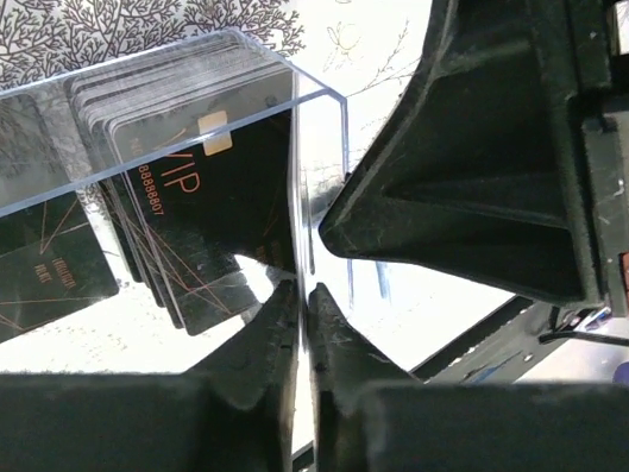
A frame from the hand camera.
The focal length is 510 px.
The camera sees pixel (428, 319) at a depth of 36 centimeters.
The camera sees pixel (409, 65) at a depth of 22 centimeters.
The camera sees pixel (238, 75) at a depth of 14 centimeters.
The camera sees pixel (610, 127) at a depth of 8 centimeters.
The camera sees pixel (319, 37) at a depth of 19 centimeters.
The camera sees pixel (622, 117) at a depth of 8 centimeters.
Relative to the camera, pixel (211, 322) sits at a depth of 18 centimeters.
The real-world distance between pixel (428, 319) and pixel (409, 65) is approximately 19 centimeters.
